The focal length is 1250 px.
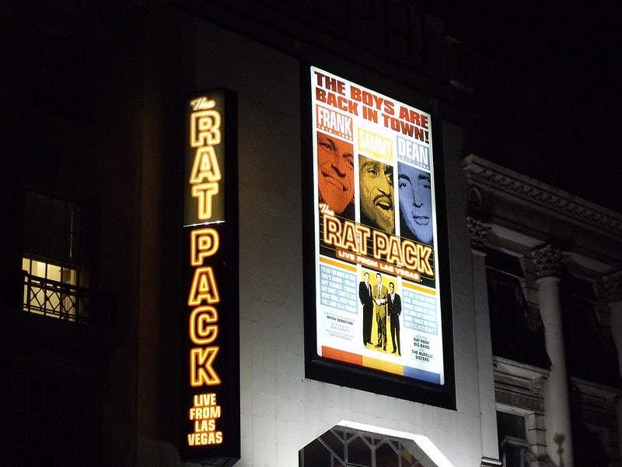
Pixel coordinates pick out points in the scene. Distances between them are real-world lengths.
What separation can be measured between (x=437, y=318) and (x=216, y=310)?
29.8ft

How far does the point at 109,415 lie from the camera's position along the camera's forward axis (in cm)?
2628

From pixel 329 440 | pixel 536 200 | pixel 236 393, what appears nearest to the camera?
pixel 236 393

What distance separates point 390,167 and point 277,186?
4.40m

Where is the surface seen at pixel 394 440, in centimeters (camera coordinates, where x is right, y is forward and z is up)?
(222, 3306, -547)

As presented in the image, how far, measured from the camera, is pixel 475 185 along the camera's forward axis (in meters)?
37.7

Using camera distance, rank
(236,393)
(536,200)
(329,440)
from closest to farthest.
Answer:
(236,393)
(329,440)
(536,200)

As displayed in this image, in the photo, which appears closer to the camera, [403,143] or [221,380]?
[221,380]

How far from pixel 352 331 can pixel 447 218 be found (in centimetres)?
590

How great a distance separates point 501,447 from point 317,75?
39.6 ft

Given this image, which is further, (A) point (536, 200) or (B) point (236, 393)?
(A) point (536, 200)

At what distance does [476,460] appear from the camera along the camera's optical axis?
3419 centimetres

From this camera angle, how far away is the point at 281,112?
32.6m

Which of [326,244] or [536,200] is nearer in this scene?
[326,244]

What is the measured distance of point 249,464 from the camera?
28531 millimetres

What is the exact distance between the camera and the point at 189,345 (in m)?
27.3

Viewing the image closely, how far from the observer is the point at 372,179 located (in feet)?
111

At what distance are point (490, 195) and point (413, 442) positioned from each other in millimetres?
8752

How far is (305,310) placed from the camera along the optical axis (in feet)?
102

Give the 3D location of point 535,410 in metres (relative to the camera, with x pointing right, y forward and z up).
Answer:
(6.72, 37.38, -5.30)

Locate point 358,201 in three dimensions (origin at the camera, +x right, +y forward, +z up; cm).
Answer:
(126, 3334, 84)

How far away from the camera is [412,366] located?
1307 inches

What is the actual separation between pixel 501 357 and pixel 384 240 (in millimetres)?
6018
